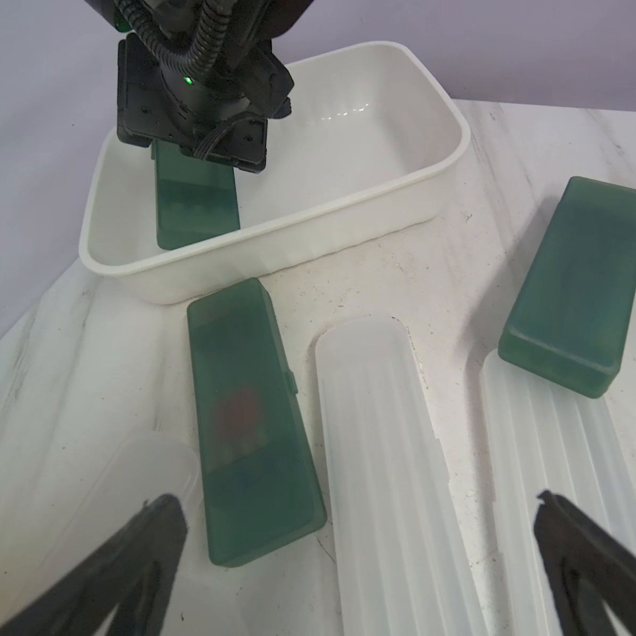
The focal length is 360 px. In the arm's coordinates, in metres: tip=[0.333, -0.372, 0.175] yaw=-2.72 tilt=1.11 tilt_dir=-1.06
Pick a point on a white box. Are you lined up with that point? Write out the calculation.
White box: at (349, 219)
Where the gripper would land if lowered vertically: (408, 557)
Gap right in the image ≈ -0.032 m
Gap up in the image ≈ 0.232 m
Image right, in the arm's axes = (cos(yaw), sin(yaw)) = (cos(-2.72), sin(-2.72)) = (-0.912, -0.409)
Image up, in the arm's axes = (-sin(yaw), cos(yaw)) = (0.409, -0.912)
Move = gap right · image right + gap up · image up = -0.032 · (-0.912, -0.409) + 0.232 · (0.409, -0.912) = (0.124, -0.198) m
Target = tip + move = (0.333, -0.372) + (0.124, -0.198) = (0.457, -0.570) m
Distance to move = √(0.124² + (-0.198)²) = 0.234 m
Lined up (within 0.02 m)? 0.234 ≥ 0.02, so no
